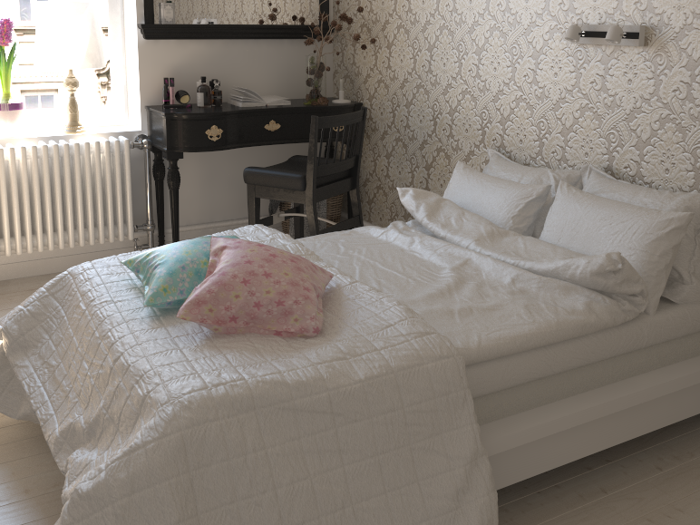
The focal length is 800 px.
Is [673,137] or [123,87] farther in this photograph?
[123,87]

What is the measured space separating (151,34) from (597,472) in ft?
9.72

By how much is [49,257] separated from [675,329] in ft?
9.91

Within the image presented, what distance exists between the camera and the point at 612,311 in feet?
7.36

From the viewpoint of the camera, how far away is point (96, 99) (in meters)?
4.25

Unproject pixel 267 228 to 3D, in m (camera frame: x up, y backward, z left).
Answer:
(0.12, -2.83, 0.29)

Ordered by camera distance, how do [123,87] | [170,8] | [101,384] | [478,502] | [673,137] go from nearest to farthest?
[478,502], [101,384], [673,137], [170,8], [123,87]

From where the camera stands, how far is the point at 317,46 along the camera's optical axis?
451 centimetres

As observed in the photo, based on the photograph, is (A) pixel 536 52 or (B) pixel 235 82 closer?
(A) pixel 536 52

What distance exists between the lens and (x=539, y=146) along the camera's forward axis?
3.17 metres

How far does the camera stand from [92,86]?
4.22 metres

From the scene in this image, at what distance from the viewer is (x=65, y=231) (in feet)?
13.2

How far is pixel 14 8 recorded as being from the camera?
155 inches

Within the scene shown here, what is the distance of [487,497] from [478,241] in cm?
103

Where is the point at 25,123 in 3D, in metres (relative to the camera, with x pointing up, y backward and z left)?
(0.71, -4.11, 1.66)

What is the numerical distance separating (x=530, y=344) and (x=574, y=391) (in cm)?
23

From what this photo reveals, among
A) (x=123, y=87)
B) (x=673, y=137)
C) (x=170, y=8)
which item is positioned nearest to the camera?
(x=673, y=137)

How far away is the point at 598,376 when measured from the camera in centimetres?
225

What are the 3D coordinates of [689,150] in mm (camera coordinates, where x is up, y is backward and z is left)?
(364, -2552, -1111)

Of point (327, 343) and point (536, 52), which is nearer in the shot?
point (327, 343)

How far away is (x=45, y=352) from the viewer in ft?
7.99

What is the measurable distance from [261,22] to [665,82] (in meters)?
2.42

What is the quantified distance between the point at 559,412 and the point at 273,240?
1071 millimetres
